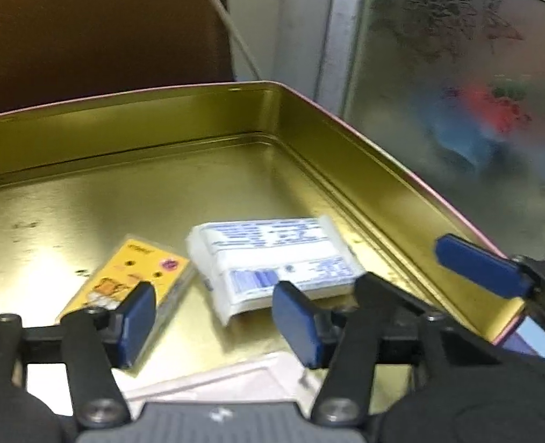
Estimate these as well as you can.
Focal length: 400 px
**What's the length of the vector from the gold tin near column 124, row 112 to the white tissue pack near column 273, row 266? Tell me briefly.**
Around 19.5 centimetres.

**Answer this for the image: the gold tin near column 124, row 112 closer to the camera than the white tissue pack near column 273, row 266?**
no

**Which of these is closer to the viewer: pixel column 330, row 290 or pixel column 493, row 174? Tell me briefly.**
pixel column 330, row 290

